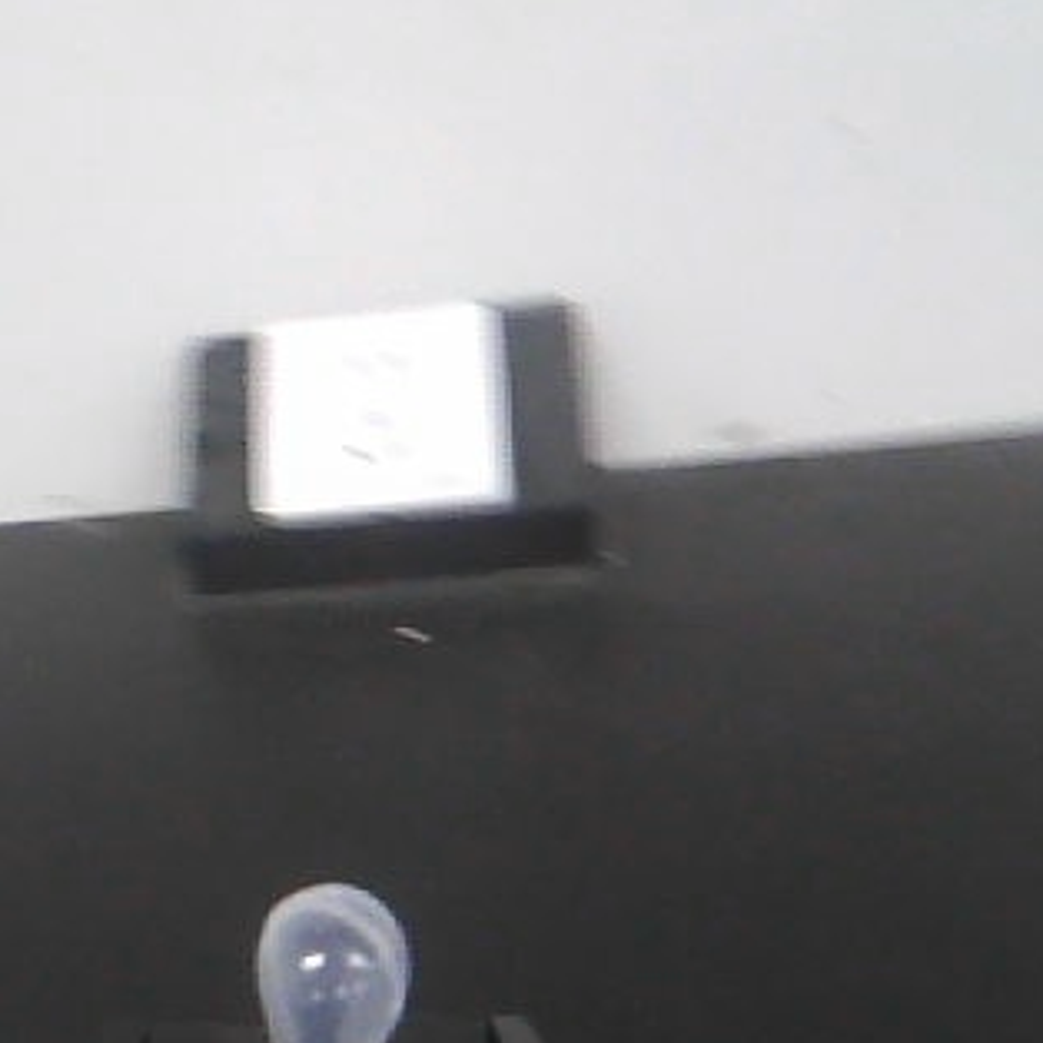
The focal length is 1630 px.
(1) teleop here, will the white wall socket fit between the pads at 61 mm open? Yes or no?
Solution: No
(2) distance camera the white wall socket
Solution: Around 591 mm
